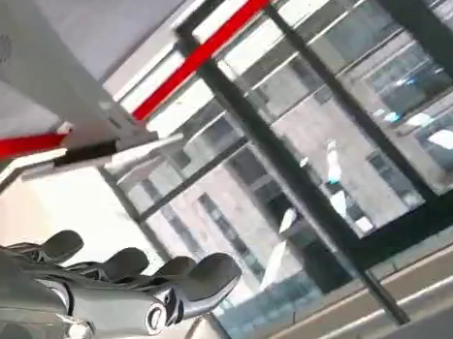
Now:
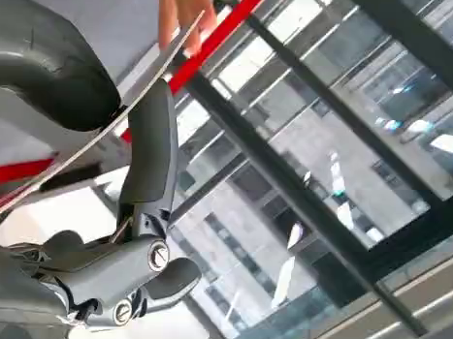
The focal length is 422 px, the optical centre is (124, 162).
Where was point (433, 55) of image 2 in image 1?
[439, 49]
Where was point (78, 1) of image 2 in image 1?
out of view
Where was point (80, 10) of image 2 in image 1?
out of view
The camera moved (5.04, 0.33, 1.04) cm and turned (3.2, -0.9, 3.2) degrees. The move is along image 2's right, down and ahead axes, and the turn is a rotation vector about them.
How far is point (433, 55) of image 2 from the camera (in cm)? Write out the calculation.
Match in image 1: (439, 49)
Lens distortion: too large to triangulate
Depth by eye ≈ 258.7 cm
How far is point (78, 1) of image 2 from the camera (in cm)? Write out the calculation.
Match in image 1: out of view, so can't triangulate
Depth by eye ≈ 219.9 cm
